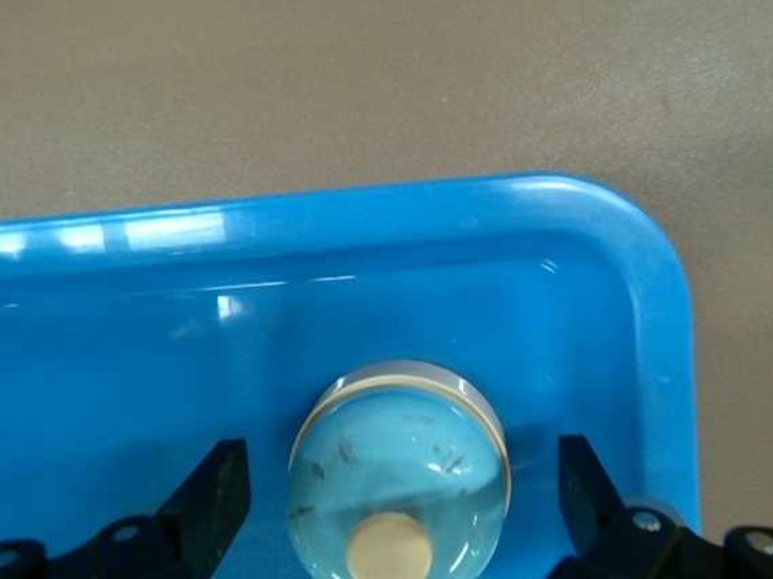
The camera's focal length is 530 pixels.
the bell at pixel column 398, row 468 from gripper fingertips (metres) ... 0.039
